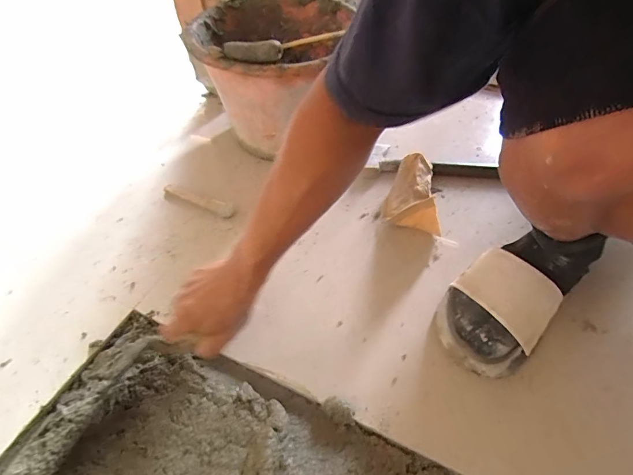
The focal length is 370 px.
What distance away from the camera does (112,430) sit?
0.397 m

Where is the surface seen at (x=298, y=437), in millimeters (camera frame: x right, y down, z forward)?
(-19, 209, 392)

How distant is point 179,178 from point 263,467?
0.472m

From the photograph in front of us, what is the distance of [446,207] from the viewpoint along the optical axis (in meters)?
0.582

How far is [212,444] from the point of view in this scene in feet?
1.259

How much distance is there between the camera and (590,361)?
42.1 centimetres

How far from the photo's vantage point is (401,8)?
0.718 feet

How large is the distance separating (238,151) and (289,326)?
365 millimetres

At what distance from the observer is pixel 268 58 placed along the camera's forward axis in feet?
1.620

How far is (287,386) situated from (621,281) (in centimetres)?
44.4

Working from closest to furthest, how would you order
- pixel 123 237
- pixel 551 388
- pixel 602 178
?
pixel 602 178
pixel 551 388
pixel 123 237

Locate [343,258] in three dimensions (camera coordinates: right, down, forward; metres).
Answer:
(0.039, 0.030, 0.529)

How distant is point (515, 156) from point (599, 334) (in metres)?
0.336

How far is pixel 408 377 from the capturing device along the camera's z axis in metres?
0.419

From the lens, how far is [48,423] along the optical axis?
1.333 ft

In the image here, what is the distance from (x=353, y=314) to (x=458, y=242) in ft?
0.641

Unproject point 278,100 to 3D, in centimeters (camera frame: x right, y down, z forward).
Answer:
(-5.6, -19.9, 54.4)

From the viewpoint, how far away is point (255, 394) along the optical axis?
0.413m

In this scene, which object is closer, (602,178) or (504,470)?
(602,178)

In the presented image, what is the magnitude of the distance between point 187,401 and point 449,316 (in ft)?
1.025

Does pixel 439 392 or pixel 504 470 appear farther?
pixel 439 392

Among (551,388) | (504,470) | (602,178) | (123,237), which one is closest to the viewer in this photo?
(602,178)

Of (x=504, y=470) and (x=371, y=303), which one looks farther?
(x=371, y=303)
